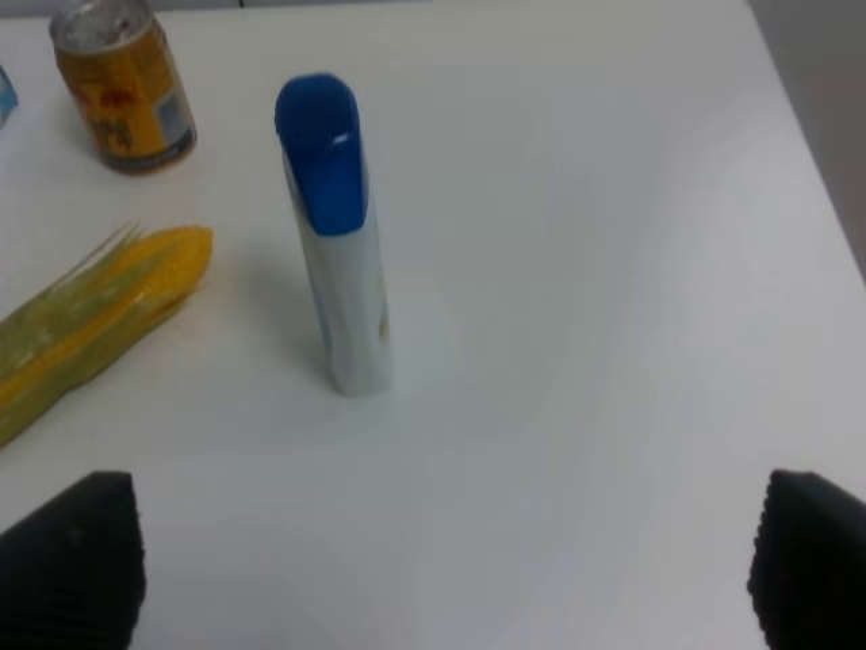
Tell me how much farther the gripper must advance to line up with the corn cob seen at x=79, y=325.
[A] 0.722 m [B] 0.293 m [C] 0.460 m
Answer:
B
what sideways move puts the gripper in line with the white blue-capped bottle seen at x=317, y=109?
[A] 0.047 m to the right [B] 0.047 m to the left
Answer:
B
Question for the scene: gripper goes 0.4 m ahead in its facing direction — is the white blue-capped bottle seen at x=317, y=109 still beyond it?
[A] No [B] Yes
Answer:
A
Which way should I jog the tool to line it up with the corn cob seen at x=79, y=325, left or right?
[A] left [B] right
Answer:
A
